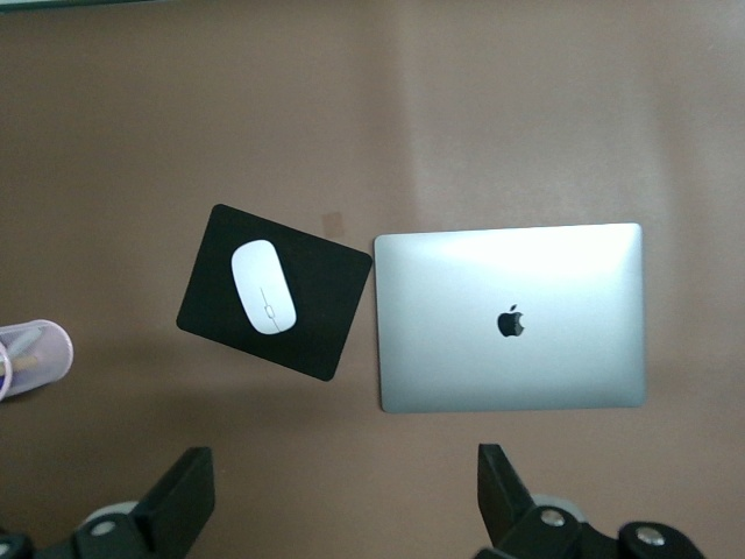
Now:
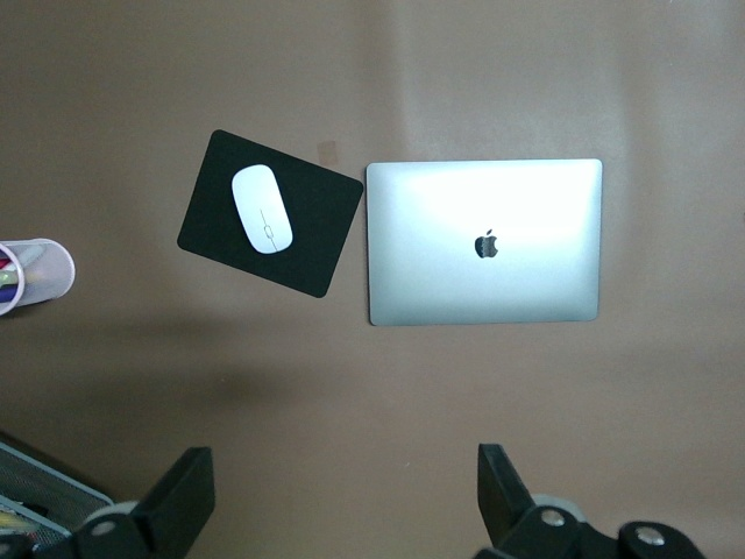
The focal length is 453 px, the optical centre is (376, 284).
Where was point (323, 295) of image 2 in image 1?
[330, 378]
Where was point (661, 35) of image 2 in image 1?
[702, 84]
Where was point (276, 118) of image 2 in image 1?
[278, 190]
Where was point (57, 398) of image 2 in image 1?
[51, 489]
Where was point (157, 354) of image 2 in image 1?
[155, 442]
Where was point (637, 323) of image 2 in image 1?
[694, 408]
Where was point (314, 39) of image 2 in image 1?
[317, 107]
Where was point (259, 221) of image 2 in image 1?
[259, 301]
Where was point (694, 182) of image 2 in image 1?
out of view
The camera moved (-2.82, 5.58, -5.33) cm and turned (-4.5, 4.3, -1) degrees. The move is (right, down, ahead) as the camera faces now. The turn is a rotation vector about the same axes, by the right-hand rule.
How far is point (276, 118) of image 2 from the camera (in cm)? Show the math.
Match in image 1: (278, 190)
Lens distortion: small
Corrected for the turn = (278, 190) rotated by (4.5, -4.3, 1) degrees = (241, 148)
Shift in x = 241 - 276 = -35 px
Pixels from centre = 241 - 376 = -135 px
Depth = (focal length * move right - pixels from centre * move ahead) / shift = (453 * (-2.82) - (-135) * (-5.33)) / (-35) = (-1277.46 - 719.55) / (-35) = -1997.01 / (-35) = 57.1 cm
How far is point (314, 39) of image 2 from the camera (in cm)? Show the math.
Match in image 1: (317, 107)
Lens distortion: small
Corrected for the turn = (317, 107) rotated by (4.5, -4.3, 1) degrees = (283, 61)
Shift in x = 283 - 314 = -31 px
Pixels from centre = 283 - 376 = -93 px
Depth = (focal length * move right - pixels from centre * move ahead) / shift = (453 * (-2.82) - (-93) * (-5.33)) / (-31) = (-1277.46 - 495.69) / (-31) = -1773.15 / (-31) = 57.2 cm
